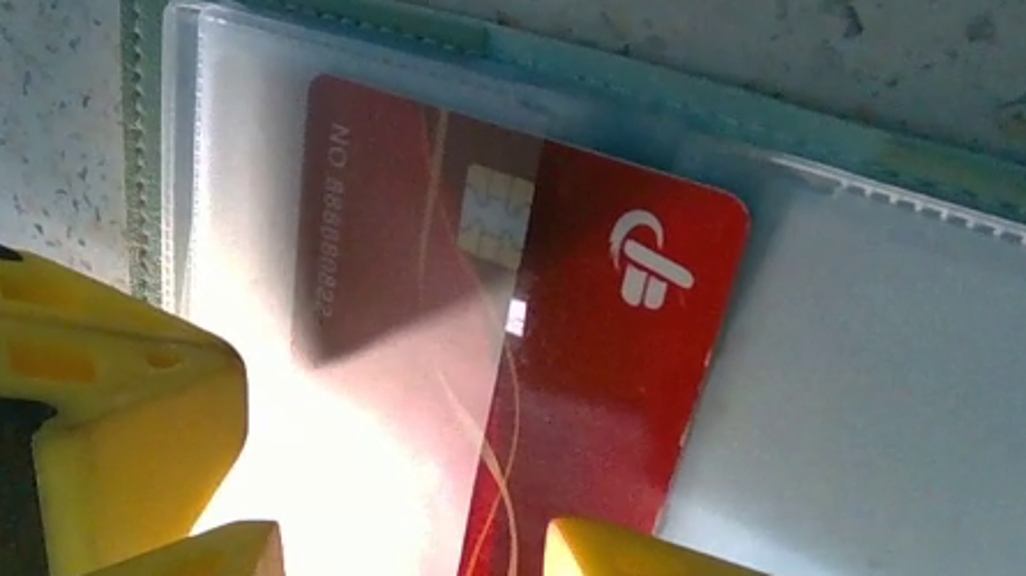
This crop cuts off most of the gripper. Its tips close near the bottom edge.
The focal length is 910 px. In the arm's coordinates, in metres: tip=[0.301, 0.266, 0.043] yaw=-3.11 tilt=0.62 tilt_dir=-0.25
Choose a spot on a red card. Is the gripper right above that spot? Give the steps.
Red card: at (513, 296)
Where the gripper would land: (528, 457)
Offset right in the image: about -0.002 m
Offset up in the image: about 0.021 m
Image right, in the arm's axes = (cos(yaw), sin(yaw)) = (cos(-3.11), sin(-3.11)) = (-1.000, -0.032)
Image up, in the arm's axes = (-sin(yaw), cos(yaw)) = (0.032, -1.000)
Move = offset right * image right + offset up * image up = -0.002 * (-1.000, -0.032) + 0.021 * (0.032, -1.000) = (0.003, -0.021) m
Target = tip + move = (0.301, 0.266) + (0.003, -0.021) = (0.304, 0.245) m
Distance to move = sqrt(0.003^2 + (-0.021)^2) = 0.021 m
Lined up (within 0.02 m)? 0.021 >= 0.02, so no
